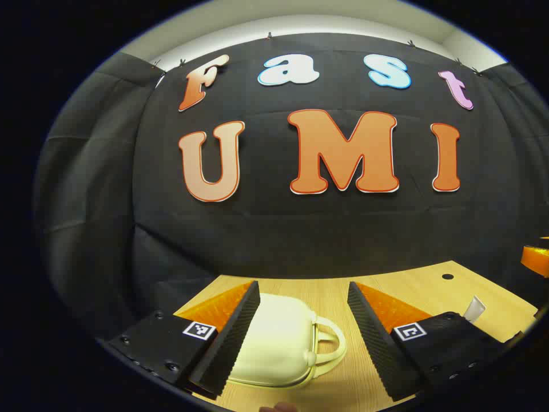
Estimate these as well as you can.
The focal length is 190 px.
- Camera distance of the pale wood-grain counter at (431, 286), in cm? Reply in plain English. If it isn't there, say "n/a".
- Roughly 36.7 cm.
